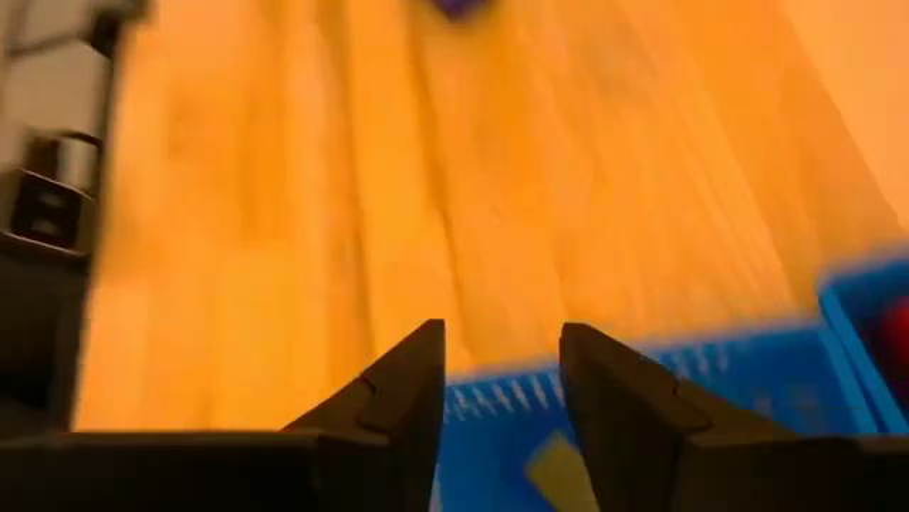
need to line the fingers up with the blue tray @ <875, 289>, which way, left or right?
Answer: right
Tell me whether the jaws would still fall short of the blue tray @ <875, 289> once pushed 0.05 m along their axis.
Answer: yes
